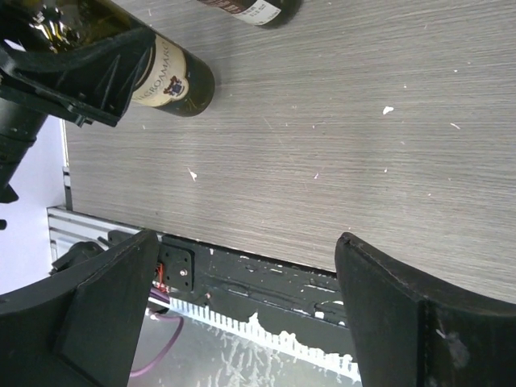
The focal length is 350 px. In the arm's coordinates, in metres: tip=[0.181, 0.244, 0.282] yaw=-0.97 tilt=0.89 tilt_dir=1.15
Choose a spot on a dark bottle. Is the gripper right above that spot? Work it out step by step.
Dark bottle: at (63, 24)
Going straight down, the gripper lands at: (384, 181)
Error right in the picture ≈ -0.199 m
Error up in the picture ≈ 0.135 m
Picture right, in the arm's axes = (cos(yaw), sin(yaw)) = (cos(-0.97), sin(-0.97)) = (0.565, -0.825)
Picture up, in the arm's axes = (-sin(yaw), cos(yaw)) = (0.825, 0.565)
Move = error right · picture right + error up · picture up = -0.199 · (0.565, -0.825) + 0.135 · (0.825, 0.565) = (-0.001, 0.240) m
Goal = tip + move = (0.181, 0.244) + (-0.001, 0.240) = (0.180, 0.484) m
Length of the move = √((-0.001)² + 0.240²) = 0.240 m
Lined up (within 0.02 m)? 0.240 ≥ 0.02, so no
